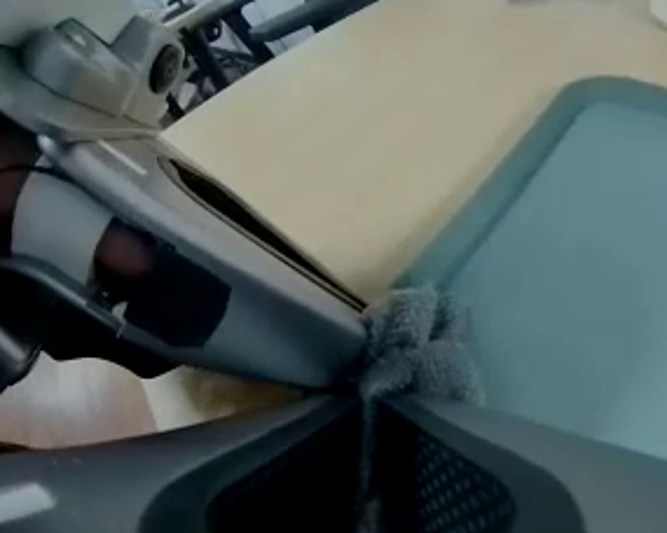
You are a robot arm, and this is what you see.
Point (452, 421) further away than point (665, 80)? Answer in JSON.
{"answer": false}
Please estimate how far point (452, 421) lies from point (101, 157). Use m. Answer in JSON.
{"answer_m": 0.102}
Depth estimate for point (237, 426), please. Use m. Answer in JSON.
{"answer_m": 0.082}
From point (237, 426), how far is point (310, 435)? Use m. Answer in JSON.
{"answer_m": 0.017}
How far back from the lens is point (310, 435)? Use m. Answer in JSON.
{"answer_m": 0.082}
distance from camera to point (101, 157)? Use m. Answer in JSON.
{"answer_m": 0.066}
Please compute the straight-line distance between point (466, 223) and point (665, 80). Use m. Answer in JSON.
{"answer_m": 0.180}
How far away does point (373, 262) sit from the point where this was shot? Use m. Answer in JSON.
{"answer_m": 0.154}
